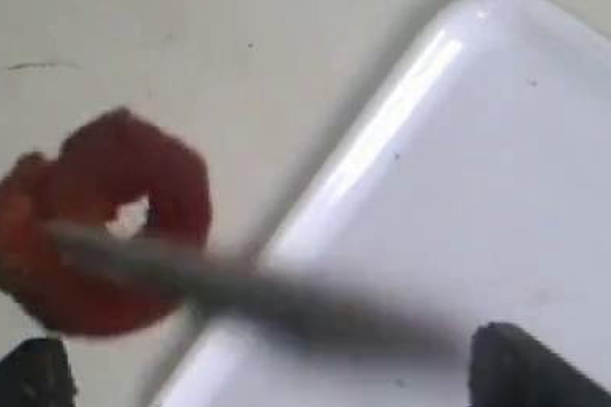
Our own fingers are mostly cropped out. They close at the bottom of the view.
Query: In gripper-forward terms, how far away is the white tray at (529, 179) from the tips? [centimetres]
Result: around 15.2 cm
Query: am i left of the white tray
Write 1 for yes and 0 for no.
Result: 1
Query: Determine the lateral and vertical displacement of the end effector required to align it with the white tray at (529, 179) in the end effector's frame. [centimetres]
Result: 9.4 cm to the right / 2.3 cm down
